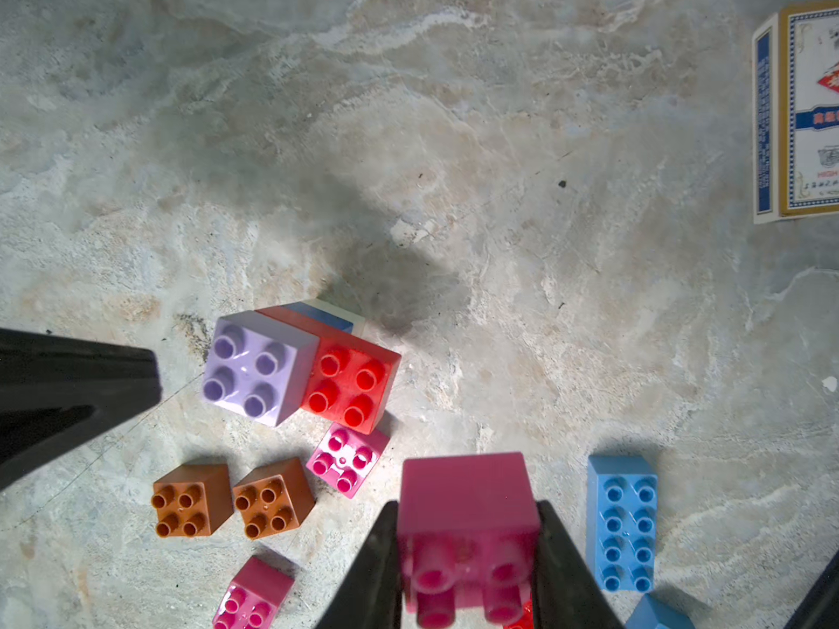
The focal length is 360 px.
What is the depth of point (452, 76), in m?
0.190
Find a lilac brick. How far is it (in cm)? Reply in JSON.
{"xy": [263, 352], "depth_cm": 13.0}
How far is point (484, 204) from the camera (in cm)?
19.6
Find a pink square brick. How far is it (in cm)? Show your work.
Location: (468, 511)
Edges: (399, 546), (537, 537)
Size in the image = √((537 - 399)² + (546 - 537)²) = 138 px
True size ≈ 3.1 cm
Distance = focal length × true size / size in the image = 360 × 3.1 / 138 = 8.1 cm
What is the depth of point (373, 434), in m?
0.207
